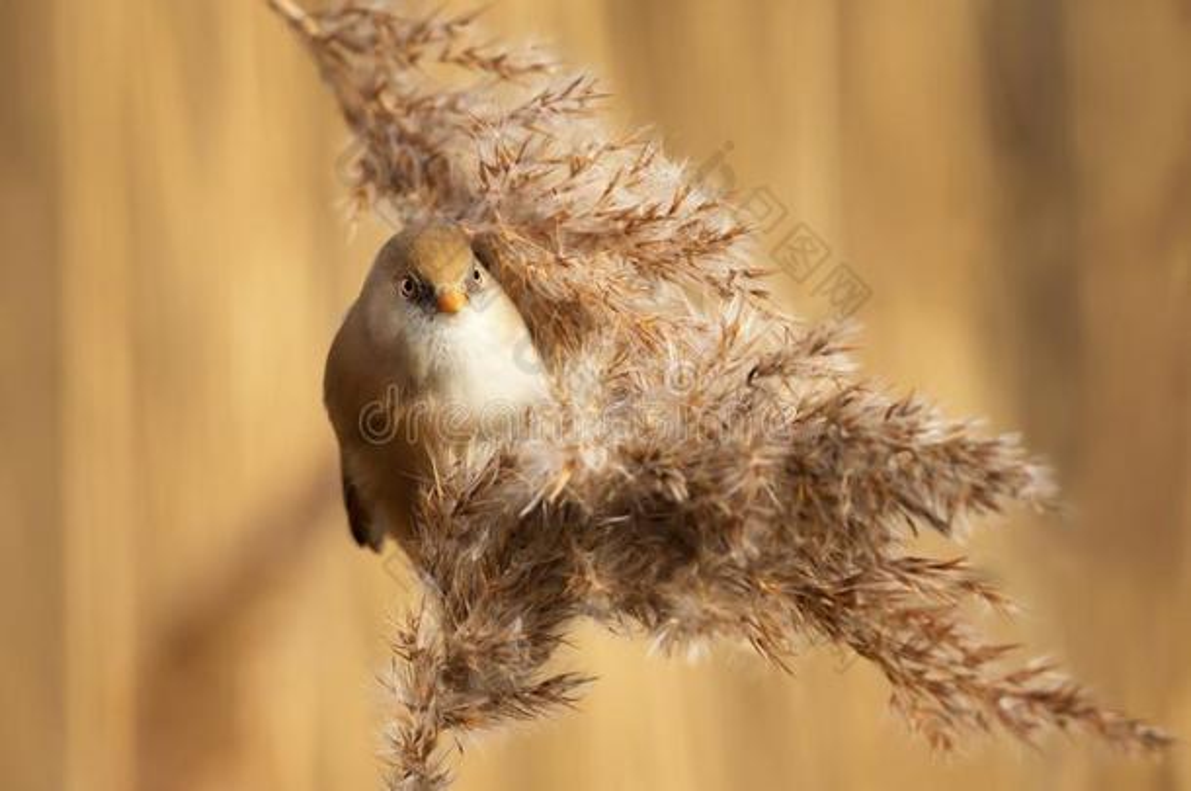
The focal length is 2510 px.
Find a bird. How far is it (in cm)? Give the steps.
Position in the image: (424, 375)
Edges: (369, 547), (467, 235)
Apparent size = √((467 - 369)² + (547 - 235)²) = 327 px
Physical size ≈ 7.2 cm
Depth = focal length × physical size / apparent size = 2510 × 7.2 / 327 = 55.3 cm
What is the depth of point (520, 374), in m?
0.541
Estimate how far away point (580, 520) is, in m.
0.445
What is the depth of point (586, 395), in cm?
45.9
